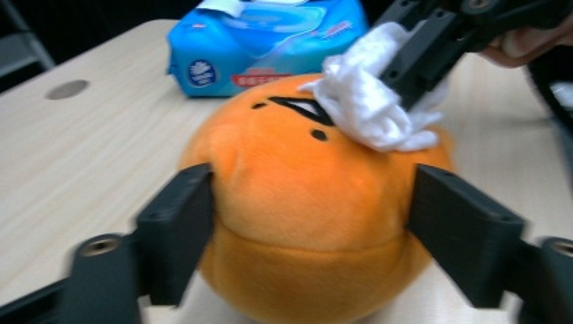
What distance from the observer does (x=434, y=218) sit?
8.0cm

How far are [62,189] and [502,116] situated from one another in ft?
1.235

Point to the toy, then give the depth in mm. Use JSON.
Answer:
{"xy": [304, 203], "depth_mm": 77}

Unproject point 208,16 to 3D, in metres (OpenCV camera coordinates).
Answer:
(-0.078, -0.147, 0.294)

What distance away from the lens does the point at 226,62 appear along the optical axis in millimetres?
282

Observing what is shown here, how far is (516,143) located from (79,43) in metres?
1.978

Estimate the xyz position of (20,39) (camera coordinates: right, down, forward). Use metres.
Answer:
(-1.403, -0.648, 1.542)

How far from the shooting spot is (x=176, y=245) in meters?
0.065

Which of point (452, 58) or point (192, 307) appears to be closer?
point (452, 58)

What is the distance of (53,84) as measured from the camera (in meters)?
0.388

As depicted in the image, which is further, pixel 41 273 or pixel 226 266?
pixel 41 273

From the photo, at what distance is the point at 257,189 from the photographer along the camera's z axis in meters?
0.079

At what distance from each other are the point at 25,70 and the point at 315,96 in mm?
2147

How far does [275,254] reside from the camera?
0.257ft

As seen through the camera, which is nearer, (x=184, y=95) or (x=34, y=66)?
(x=184, y=95)

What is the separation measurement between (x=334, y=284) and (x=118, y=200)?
0.662 ft

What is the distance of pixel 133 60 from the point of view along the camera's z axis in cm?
42.2

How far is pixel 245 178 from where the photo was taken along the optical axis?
0.264 feet
